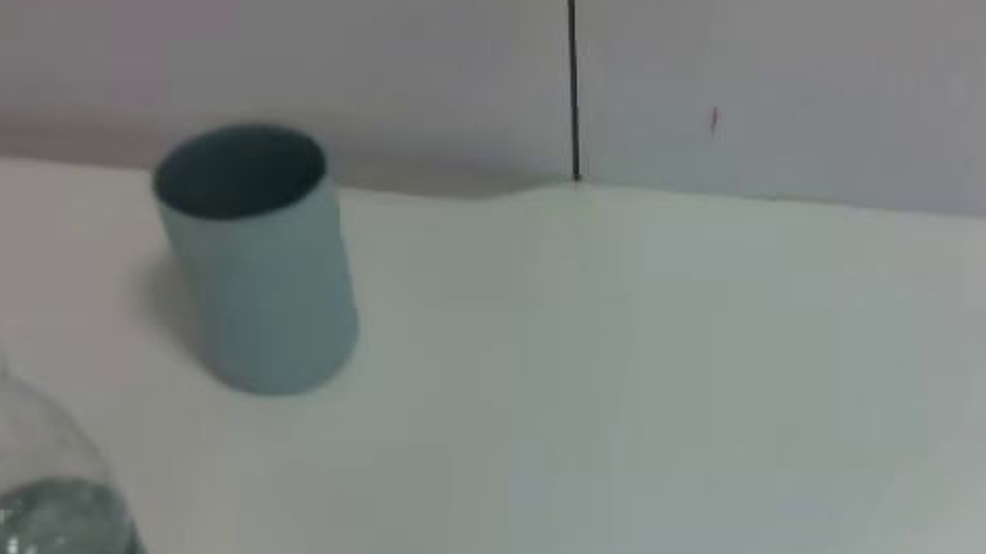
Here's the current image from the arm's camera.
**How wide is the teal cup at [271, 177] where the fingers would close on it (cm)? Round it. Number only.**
6

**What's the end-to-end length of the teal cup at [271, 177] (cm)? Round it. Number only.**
12

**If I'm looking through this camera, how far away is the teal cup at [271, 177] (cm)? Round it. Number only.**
56

